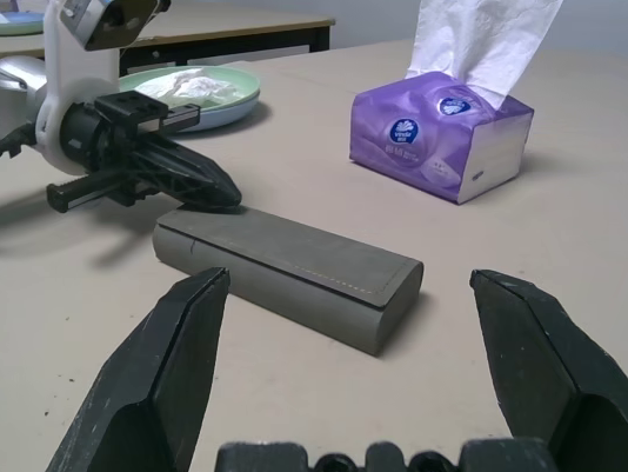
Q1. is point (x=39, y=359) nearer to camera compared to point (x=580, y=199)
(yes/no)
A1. Yes

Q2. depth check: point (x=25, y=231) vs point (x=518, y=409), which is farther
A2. Point (x=25, y=231)

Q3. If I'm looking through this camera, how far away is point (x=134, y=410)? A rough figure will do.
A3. 8 centimeters

